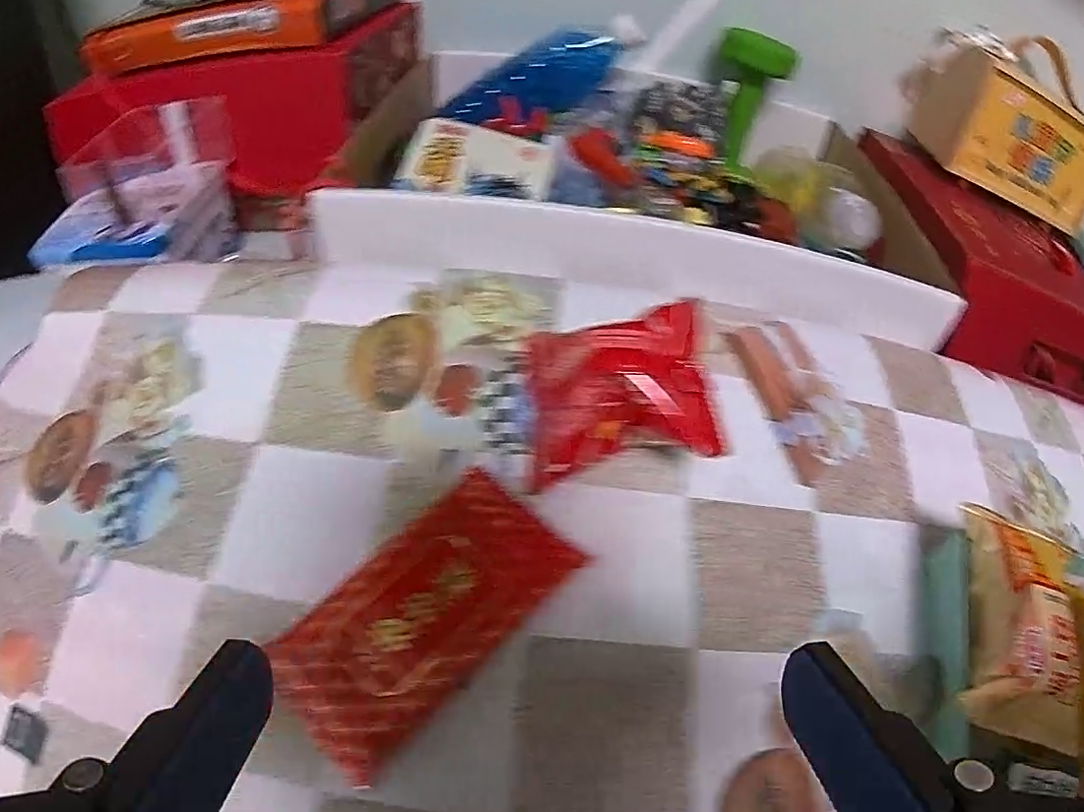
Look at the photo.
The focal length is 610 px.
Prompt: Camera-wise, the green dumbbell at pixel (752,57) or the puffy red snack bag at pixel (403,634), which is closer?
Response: puffy red snack bag

